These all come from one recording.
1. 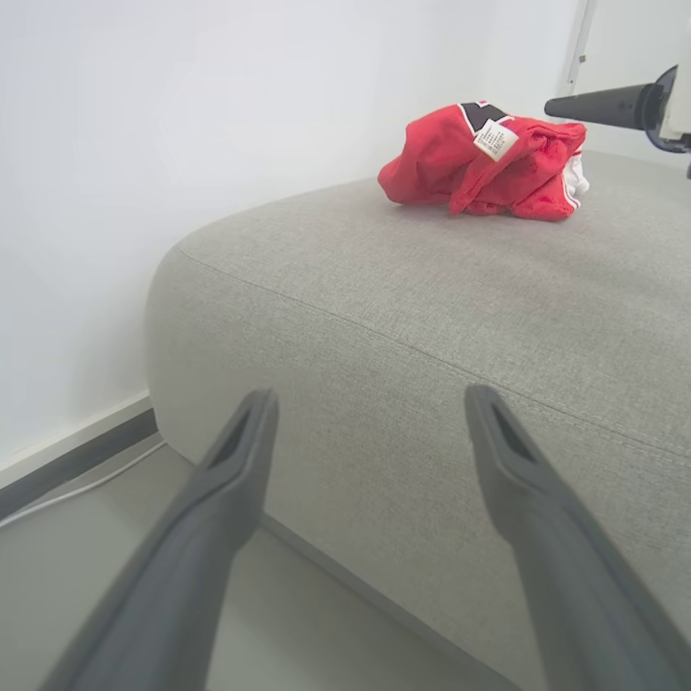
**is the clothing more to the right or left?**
Right

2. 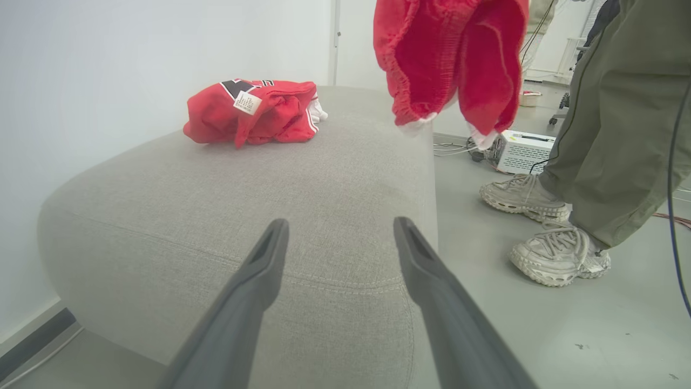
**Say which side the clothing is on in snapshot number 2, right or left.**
Left

